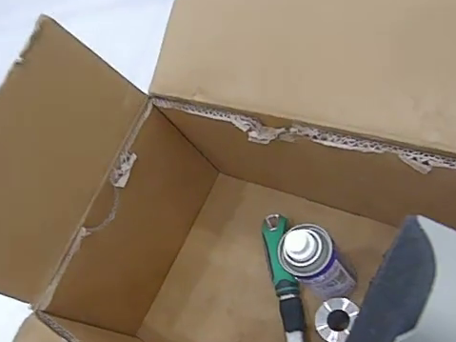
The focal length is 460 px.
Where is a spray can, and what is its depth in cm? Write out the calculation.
Position in the image: (307, 250)
Edge pixels: (294, 276), (336, 251)
Span in the image = sqrt((336 - 294)**2 + (276 - 251)**2) = 49 px
Actual span ~ 3.8 cm
Depth = focal length * actual span / span in the image = 460 * 3.8 / 49 = 35.7 cm
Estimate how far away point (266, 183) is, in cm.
50.1
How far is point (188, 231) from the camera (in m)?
0.541
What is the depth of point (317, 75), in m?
0.328
